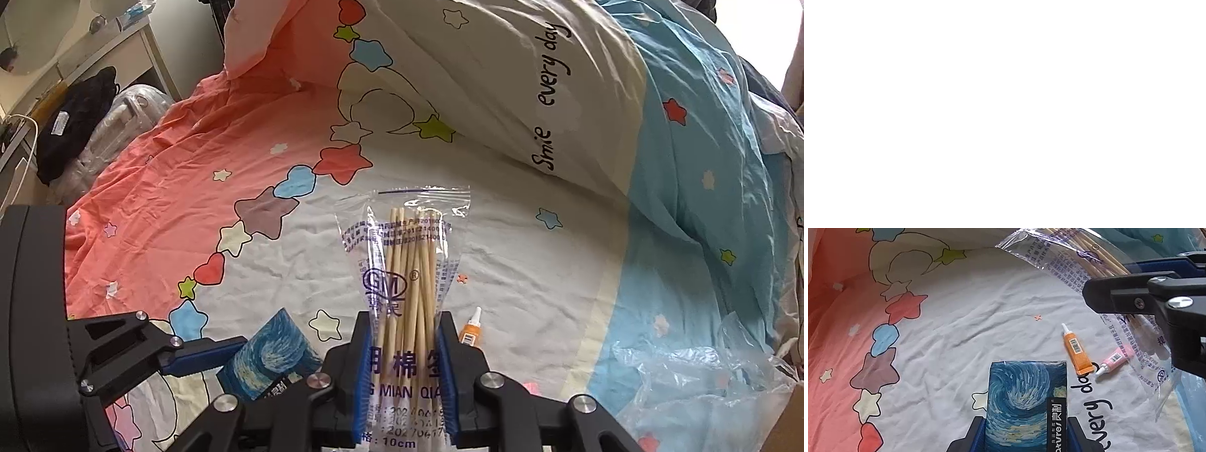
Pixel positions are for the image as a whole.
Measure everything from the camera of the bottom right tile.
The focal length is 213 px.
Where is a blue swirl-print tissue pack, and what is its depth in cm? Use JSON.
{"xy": [1026, 415], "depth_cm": 11.0}
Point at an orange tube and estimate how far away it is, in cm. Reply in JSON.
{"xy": [1076, 351], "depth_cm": 27.0}
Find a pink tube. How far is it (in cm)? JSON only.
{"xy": [1114, 361], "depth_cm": 26.5}
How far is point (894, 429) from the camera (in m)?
0.226
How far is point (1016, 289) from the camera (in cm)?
33.1
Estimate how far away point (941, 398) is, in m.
0.247
